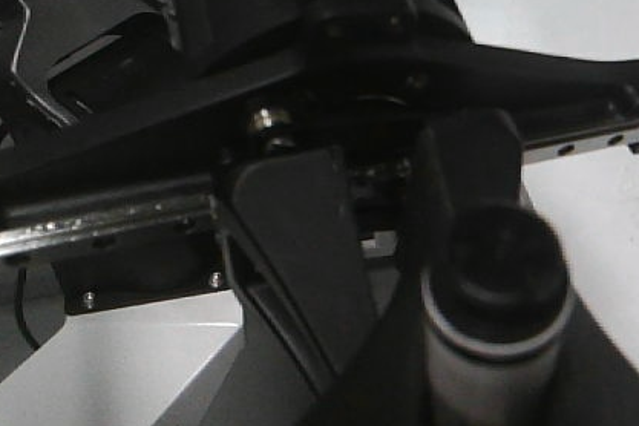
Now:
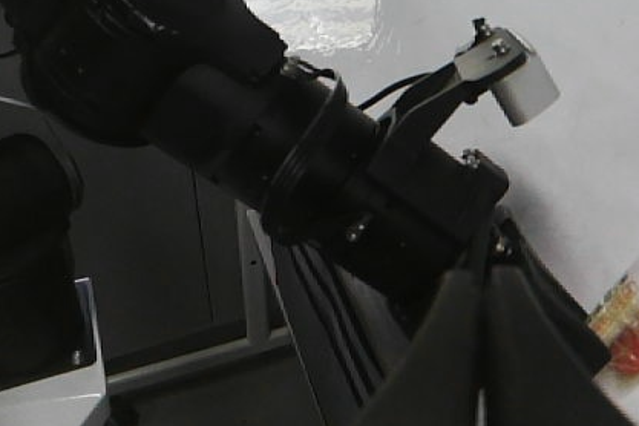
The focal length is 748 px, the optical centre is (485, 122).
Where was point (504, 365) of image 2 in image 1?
on the gripper
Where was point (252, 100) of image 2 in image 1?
moved
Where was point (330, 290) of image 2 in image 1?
hidden
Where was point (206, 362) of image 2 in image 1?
hidden
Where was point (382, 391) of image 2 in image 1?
on the gripper
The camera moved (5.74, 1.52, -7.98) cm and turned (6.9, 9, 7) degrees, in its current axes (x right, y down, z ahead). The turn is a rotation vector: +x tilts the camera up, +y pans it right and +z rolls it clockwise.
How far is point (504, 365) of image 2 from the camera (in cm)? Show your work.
Same point in image 1: it moves with the camera, so can't triangulate
Depth ≈ 8.4 cm
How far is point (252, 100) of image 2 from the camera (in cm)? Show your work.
Same point in image 1: it moved, so can't triangulate
Depth ≈ 27.3 cm
